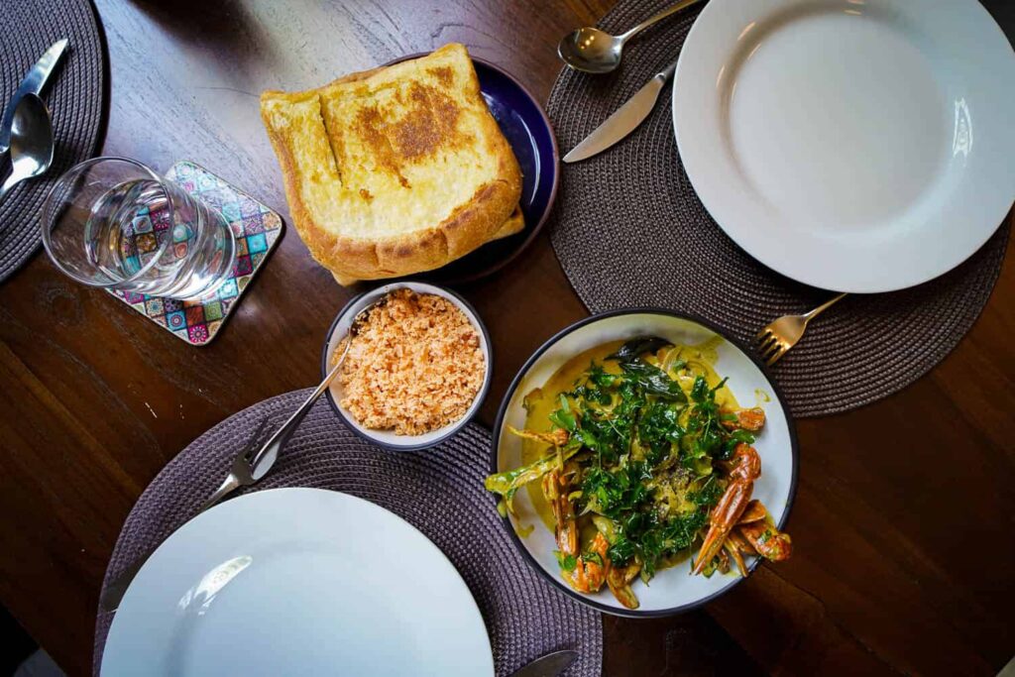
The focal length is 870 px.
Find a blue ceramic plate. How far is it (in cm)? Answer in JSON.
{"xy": [531, 162], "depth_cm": 66.6}
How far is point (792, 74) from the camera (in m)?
0.660
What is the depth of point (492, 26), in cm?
67.5
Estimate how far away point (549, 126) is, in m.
0.650
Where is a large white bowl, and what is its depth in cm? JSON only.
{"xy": [742, 388], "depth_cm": 61.4}
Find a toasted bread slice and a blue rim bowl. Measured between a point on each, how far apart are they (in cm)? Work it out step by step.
Toasted bread slice: at (394, 167), depth ~ 64.5 cm
Blue rim bowl: at (615, 332), depth ~ 62.1 cm
Gap in the image plane ~ 20.2 cm
Depth gap = 64.5 - 62.1 = 2.4 cm
Total distance = sqrt(gap in the image plane**2 + depth gap**2) = sqrt(20.2**2 + 2.4**2) = 20.3 cm
